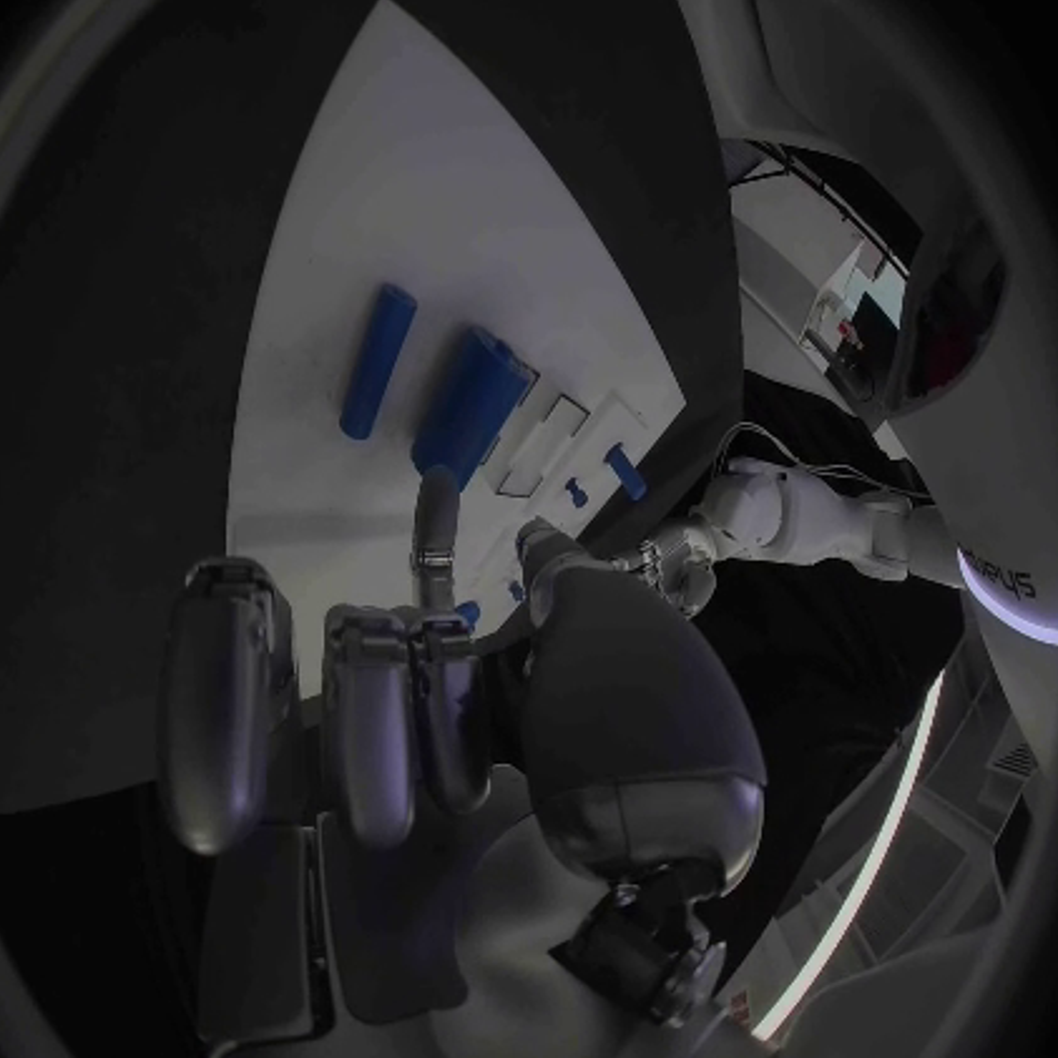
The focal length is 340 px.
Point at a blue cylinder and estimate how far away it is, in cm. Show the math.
Position in the image: (395, 310)
Opposite edges: (347, 436), (401, 290)
Apparent span = sqrt((401 - 347)^2 + (436 - 290)^2) = 156 px
Actual span: about 4.9 cm
Distance from the camera = focal length * actual span / apparent span = 340 * 4.9 / 156 = 10.7 cm
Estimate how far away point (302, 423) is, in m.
0.119
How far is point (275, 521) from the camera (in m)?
0.141
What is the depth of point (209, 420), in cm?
9.3
